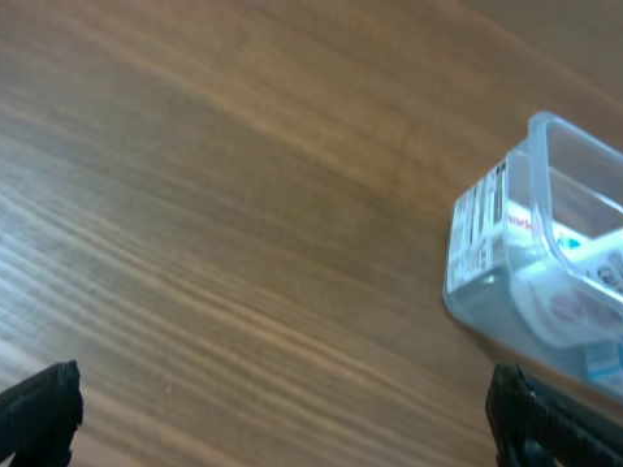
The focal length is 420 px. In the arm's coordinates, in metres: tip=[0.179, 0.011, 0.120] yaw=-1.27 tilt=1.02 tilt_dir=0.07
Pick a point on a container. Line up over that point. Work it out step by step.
Container: at (567, 193)
Where the gripper would land: (187, 431)
Gap right in the picture ≈ 0.258 m
Gap up in the picture ≈ 0.172 m
Picture right, in the arm's axes = (cos(yaw), sin(yaw)) = (cos(-1.27), sin(-1.27)) = (0.296, -0.955)
Picture up, in the arm's axes = (-sin(yaw), cos(yaw)) = (0.955, 0.296)
Move = gap right * picture right + gap up * picture up = 0.258 * (0.296, -0.955) + 0.172 * (0.955, 0.296) = (0.241, -0.195) m
New position = tip + move = (0.179, 0.011) + (0.241, -0.195) = (0.420, -0.184) m
Length of the move = sqrt(0.241^2 + (-0.195)^2) = 0.310 m
Lined up already (within 0.02 m)? 0.310 >= 0.02, so no
